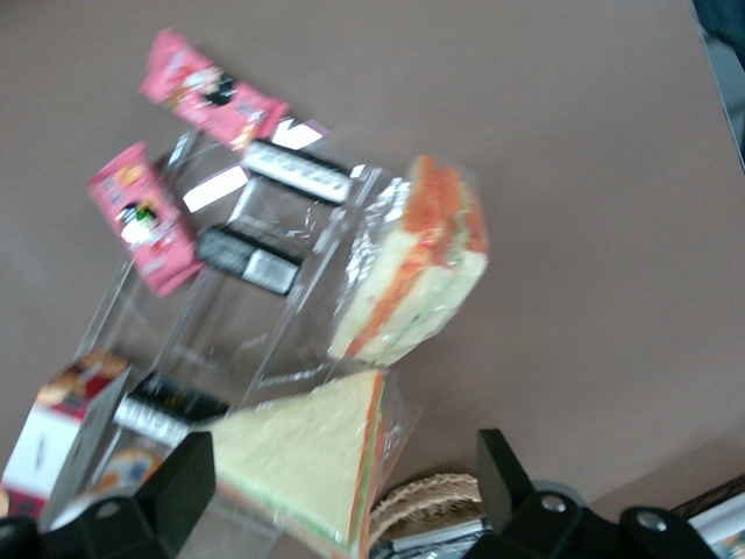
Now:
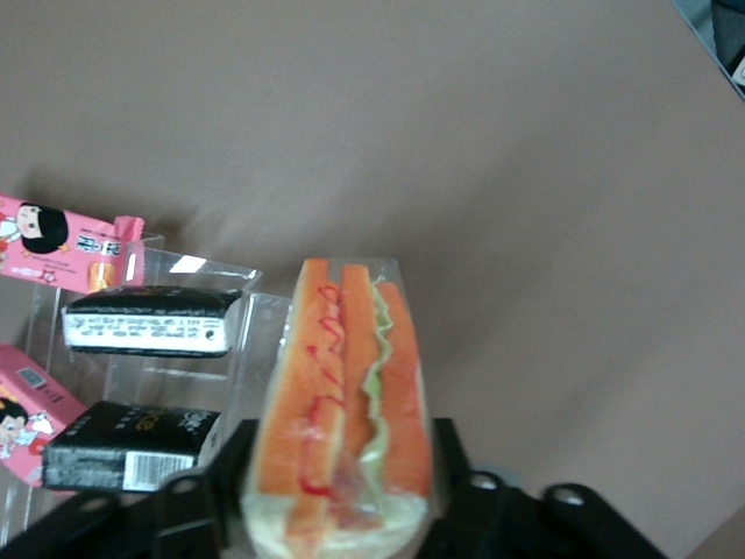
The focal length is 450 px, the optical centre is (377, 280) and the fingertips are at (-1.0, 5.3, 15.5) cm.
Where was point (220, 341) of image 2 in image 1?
[341, 194]
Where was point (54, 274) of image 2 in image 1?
[214, 123]
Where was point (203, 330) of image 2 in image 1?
[335, 182]
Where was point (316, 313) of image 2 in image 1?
[427, 181]
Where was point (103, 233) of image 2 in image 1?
[256, 106]
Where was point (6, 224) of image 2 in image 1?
[194, 76]
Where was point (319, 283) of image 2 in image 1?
[428, 168]
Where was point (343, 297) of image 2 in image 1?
[442, 180]
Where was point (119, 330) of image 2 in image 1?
[283, 163]
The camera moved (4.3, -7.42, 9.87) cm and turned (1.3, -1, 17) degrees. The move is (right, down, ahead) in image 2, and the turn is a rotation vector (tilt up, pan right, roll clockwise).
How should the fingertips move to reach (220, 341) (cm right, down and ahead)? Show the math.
Same point in image 1: (341, 194)
Lens distortion: small
Without the rotation = (341, 194) rotated by (-1.3, 1, -17) degrees = (327, 218)
Parallax in y = 218 - 341 = -123 px
Pixels from centre = 218 - 280 = -62 px
Depth = (focal length * move down - pixels from centre * move ahead) / parallax = (450 * (-7.42) - (-62) * 9.87) / (-123) = (-3339 - (-611.94)) / (-123) = -2727.06 / (-123) = 22.2 cm
Right of the camera = (x - centre x) * depth / focal length = (220 - 377) * 22.2 / 450 = -7.7 cm
Down from the camera = (y - centre y) * depth / focal length = (341 - 280) * 22.2 / 450 = 3.0 cm
Offset = (right, down, depth) - fingertips = (-7.7, 3.0, 22.2) - (-1.0, 5.3, 15.5) = (-6.7, -2.3, 6.7) cm
Would the fingertips close on that exact spot? no
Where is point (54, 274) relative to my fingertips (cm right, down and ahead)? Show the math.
Same point in image 1: (214, 123)
Lens distortion: small
Without the rotation = (214, 123) rotated by (-1.3, 1, -17) degrees = (187, 188)
Parallax in x = 187 - 54 = 133 px
Pixels from centre = 187 - 377 = -190 px
Depth = (focal length * move right - pixels from centre * move ahead) / parallax = (450 * 4.3 - (-190) * 9.87) / 133 = (1935 - (-1875.3)) / 133 = 3810.3 / 133 = 28.6 cm
Right of the camera ~ -20.8 cm
Down from the camera ~ -0.4 cm
Offset = (right, down, depth) - fingertips = (-20.8, -0.4, 28.6) - (-1.0, 5.3, 15.5) = (-19.8, -5.7, 13.1) cm
Would the fingertips close on that exact spot? no
